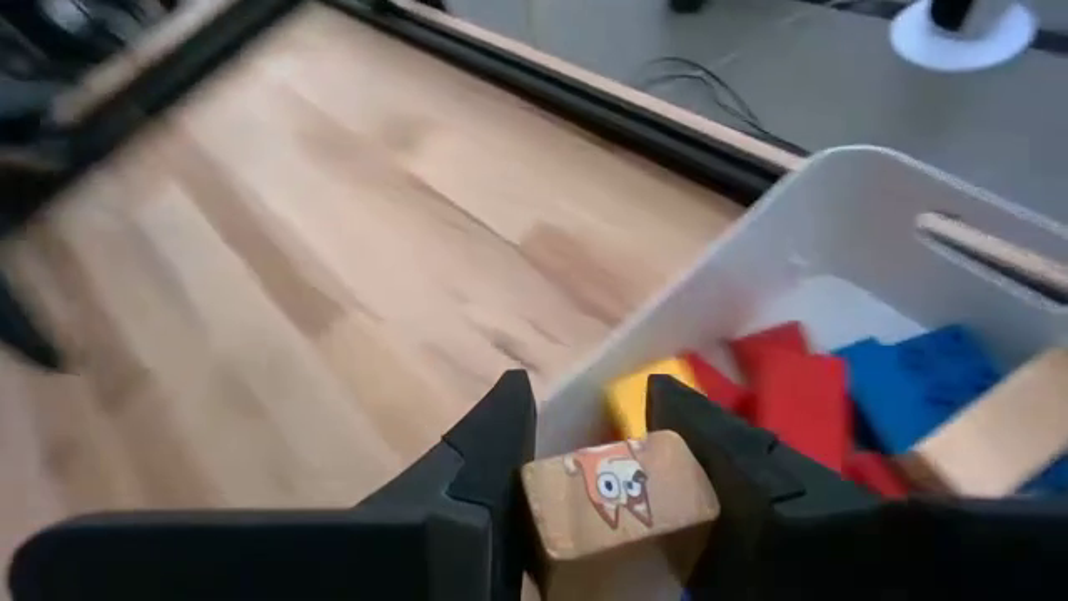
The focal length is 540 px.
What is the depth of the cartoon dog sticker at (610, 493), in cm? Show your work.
Actual span ≈ 1.1 cm
Opposite edges: (601, 447), (617, 525)
Apparent span = √((617 − 601)² + (525 − 447)²) = 80 px
Depth = focal length × actual span / apparent span = 540 × 1.1 / 80 = 7.4 cm
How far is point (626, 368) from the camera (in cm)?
21.0
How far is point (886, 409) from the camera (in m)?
0.20
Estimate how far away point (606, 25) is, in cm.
181.4
